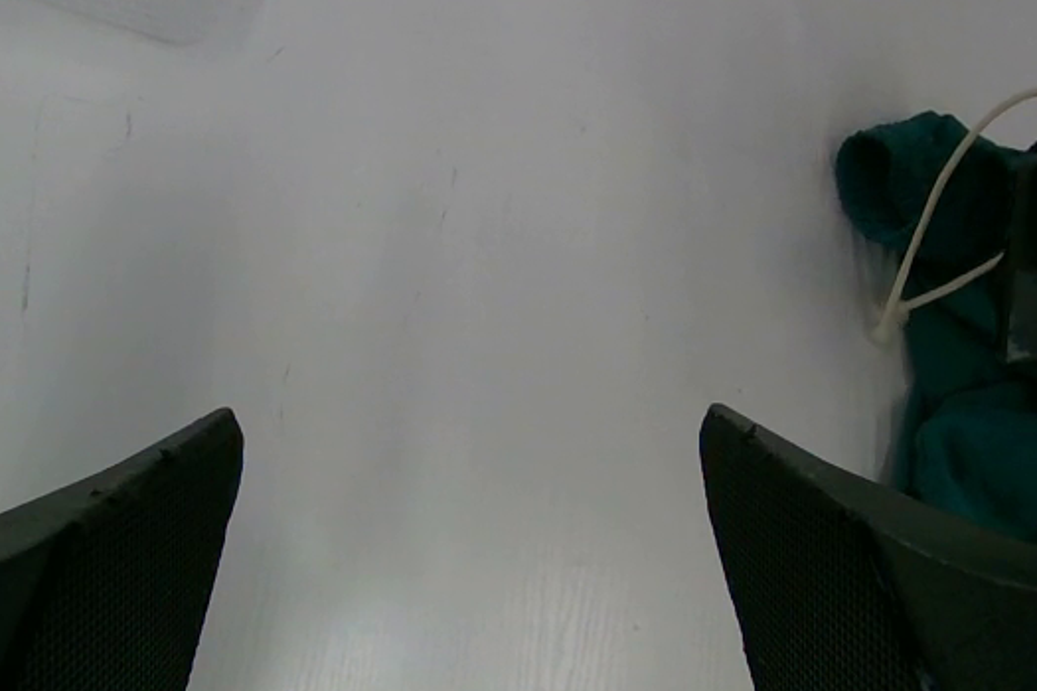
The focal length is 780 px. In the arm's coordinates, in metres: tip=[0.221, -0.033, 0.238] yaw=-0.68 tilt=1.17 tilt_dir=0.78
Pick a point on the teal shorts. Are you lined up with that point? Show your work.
Teal shorts: at (1004, 419)
Where the gripper would land if lowered vertically: (348, 492)
Gap right in the picture ≈ 0.365 m
Gap up in the picture ≈ 0.040 m
Picture right, in the arm's axes = (cos(yaw), sin(yaw)) = (cos(-0.68), sin(-0.68)) = (0.778, -0.629)
Picture up, in the arm's axes = (-sin(yaw), cos(yaw)) = (0.629, 0.778)
Move = gap right * picture right + gap up * picture up = 0.365 * (0.778, -0.629) + 0.040 * (0.629, 0.778) = (0.309, -0.198) m
Target = tip + move = (0.221, -0.033) + (0.309, -0.198) = (0.530, -0.231) m
Length of the move = sqrt(0.309^2 + (-0.198)^2) = 0.367 m
Lined up (within 0.02 m)? 0.367 >= 0.02, so no
